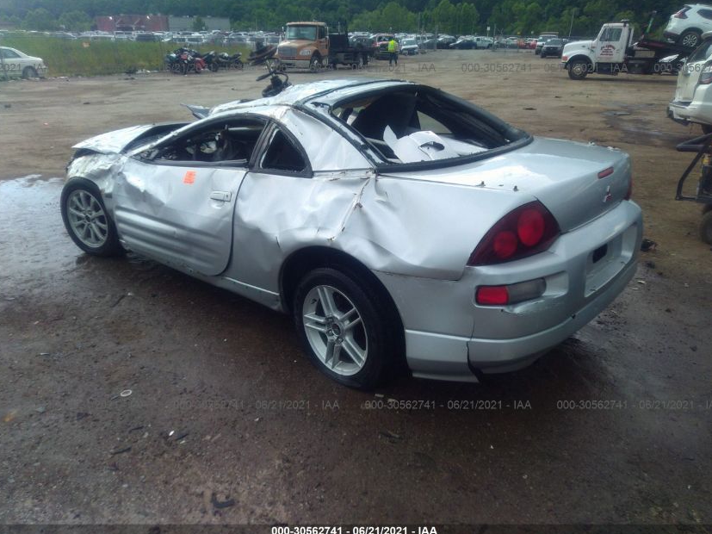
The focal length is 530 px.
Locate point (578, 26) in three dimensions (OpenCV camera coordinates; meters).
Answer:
(27.17, -29.32, 64.08)

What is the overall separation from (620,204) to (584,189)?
510 mm

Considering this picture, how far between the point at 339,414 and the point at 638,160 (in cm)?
735

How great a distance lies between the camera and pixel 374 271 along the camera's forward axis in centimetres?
250

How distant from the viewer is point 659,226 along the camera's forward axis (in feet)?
17.6

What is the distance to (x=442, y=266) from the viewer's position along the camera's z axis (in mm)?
2315

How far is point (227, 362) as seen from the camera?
3.22 m

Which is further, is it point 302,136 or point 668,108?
point 668,108

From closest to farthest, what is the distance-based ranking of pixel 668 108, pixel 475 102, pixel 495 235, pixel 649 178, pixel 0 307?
pixel 495 235 → pixel 0 307 → pixel 649 178 → pixel 668 108 → pixel 475 102

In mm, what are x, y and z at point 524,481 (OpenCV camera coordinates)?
(741, 943, 2311)

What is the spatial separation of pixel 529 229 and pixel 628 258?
0.92 m

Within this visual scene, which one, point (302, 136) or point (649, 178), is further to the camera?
point (649, 178)

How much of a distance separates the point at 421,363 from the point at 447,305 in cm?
34

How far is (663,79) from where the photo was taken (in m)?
23.2

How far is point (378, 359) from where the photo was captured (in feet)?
8.79

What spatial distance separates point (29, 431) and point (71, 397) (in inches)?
11.2

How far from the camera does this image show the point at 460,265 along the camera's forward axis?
7.51ft

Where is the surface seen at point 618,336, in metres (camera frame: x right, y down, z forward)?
(1.71, 0.45, 3.43)

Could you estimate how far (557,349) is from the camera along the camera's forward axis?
10.8ft

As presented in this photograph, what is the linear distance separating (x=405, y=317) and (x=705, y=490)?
4.81ft

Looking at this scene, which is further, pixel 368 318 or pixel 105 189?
pixel 105 189

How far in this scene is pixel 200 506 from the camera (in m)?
2.21

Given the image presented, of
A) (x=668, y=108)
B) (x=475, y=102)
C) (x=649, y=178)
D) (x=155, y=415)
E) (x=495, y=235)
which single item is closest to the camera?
(x=495, y=235)
